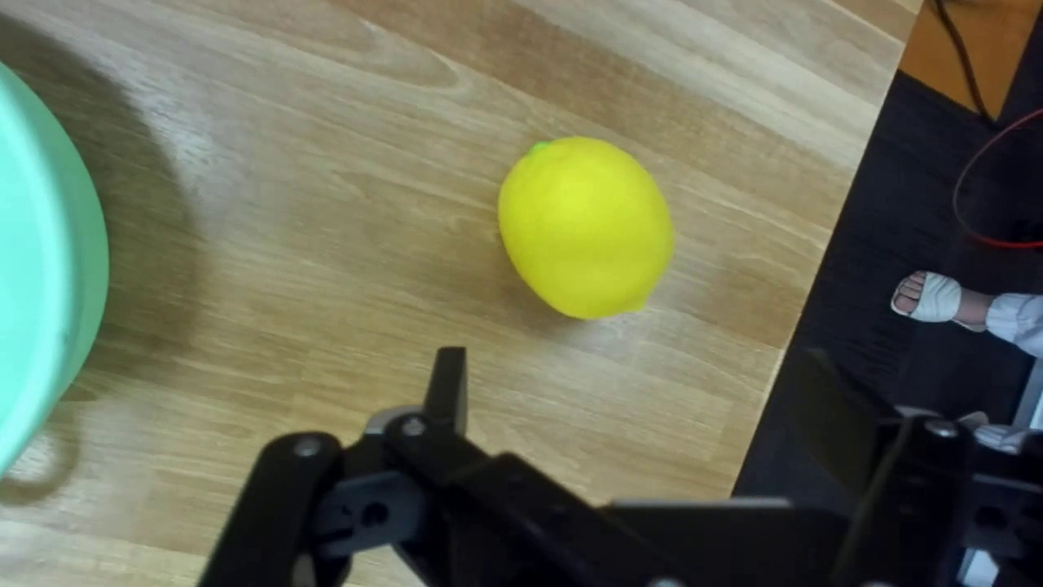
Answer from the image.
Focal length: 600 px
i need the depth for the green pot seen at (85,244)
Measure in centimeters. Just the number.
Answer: 15.0
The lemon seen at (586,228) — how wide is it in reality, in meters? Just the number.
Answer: 0.051
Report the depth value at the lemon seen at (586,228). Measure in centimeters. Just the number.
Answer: 16.9
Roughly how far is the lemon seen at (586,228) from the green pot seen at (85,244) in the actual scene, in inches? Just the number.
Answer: 5.1
